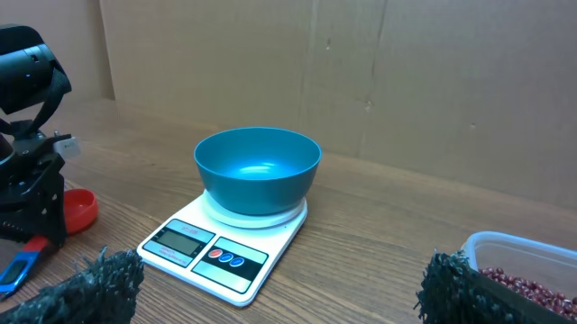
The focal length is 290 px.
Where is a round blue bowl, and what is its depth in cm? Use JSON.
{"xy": [257, 161], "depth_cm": 46.8}
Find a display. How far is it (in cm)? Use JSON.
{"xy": [175, 241], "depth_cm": 34.4}
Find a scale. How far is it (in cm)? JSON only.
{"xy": [217, 247], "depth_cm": 33.8}
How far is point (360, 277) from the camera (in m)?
0.33
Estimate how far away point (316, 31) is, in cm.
58.9
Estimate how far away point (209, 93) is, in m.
0.77
